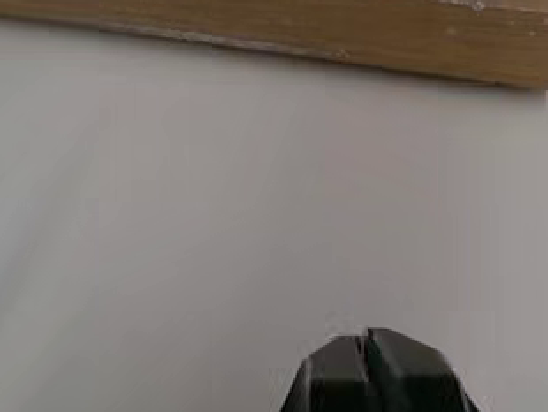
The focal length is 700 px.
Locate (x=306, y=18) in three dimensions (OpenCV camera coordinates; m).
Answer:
(0.007, -0.038, 0.149)

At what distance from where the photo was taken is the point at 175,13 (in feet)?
0.51

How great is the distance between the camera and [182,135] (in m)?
0.15

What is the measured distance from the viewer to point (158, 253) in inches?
5.34

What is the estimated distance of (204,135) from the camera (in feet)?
0.50

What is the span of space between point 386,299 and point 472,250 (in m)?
0.02

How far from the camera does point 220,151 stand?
151 mm

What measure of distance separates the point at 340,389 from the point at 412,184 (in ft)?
0.26

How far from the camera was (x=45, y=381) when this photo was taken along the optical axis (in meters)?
0.12

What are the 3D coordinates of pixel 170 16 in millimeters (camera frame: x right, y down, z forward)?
(-22, -41, 158)

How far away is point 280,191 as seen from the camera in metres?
0.14

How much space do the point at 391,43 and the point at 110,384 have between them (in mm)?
88

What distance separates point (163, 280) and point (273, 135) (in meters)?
0.04

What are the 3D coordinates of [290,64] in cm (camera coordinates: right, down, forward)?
(0.4, -3.2, 16.3)

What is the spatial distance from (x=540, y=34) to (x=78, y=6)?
9.9 cm

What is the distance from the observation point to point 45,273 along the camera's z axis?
0.442ft

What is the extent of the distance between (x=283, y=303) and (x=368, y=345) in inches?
1.77

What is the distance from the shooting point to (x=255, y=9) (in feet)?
0.49
